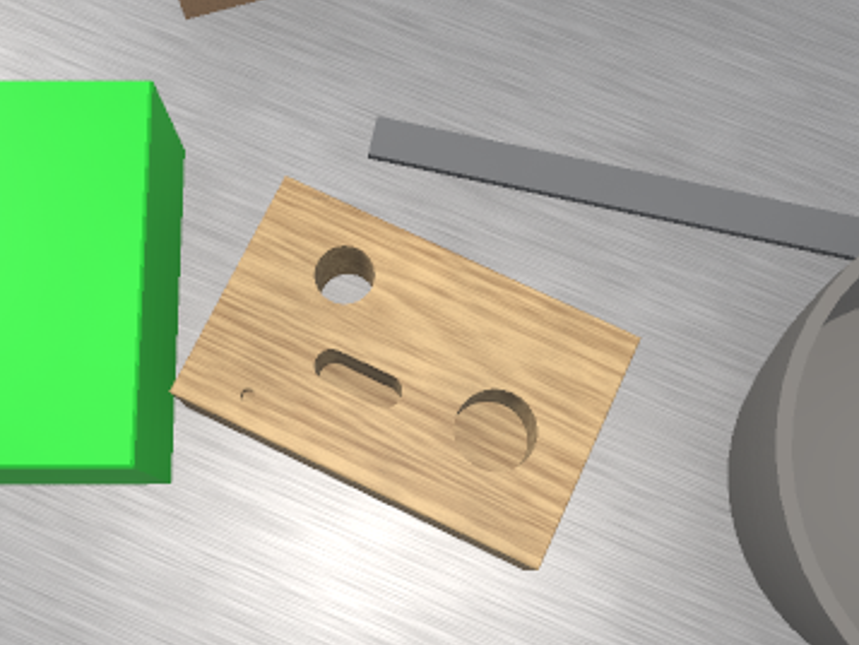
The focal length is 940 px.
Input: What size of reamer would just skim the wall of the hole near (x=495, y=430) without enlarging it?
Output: around 24 millimetres
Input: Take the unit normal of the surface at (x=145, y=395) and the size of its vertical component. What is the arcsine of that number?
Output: around 2°
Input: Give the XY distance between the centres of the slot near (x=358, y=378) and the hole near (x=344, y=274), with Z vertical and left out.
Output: around 31 millimetres
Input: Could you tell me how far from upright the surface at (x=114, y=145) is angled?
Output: around 90°
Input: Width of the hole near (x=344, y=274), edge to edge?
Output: around 18 millimetres
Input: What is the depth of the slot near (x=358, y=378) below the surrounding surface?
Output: around 19 millimetres
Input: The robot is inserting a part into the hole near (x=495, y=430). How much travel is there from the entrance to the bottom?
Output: around 20 millimetres
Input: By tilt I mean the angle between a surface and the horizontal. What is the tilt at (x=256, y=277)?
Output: around 0°
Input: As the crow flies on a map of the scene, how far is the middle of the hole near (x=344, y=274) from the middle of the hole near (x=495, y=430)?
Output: around 63 millimetres
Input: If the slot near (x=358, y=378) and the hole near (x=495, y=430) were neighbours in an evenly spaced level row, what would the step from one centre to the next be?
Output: around 42 millimetres
